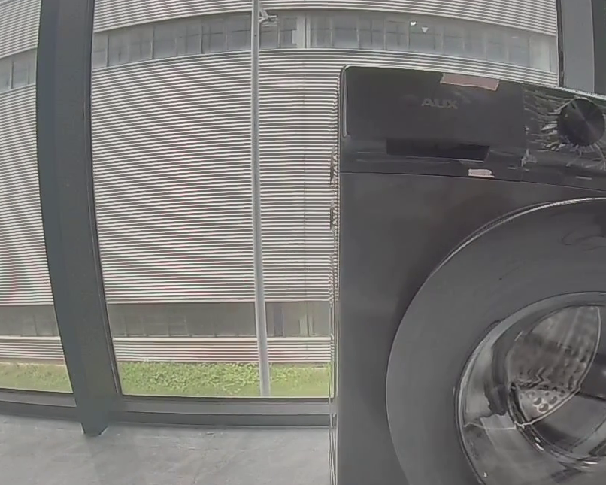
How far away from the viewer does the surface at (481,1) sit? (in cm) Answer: Estimated at 101.8 cm.
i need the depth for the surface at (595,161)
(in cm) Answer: The camera is 41.3 cm from the surface at (595,161).
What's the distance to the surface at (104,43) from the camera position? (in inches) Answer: Close to 42.6 in.
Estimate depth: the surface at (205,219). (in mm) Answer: The surface at (205,219) sits about 1134 mm away.
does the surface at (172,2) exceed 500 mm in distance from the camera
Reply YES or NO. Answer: YES
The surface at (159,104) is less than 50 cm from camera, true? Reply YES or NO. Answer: NO
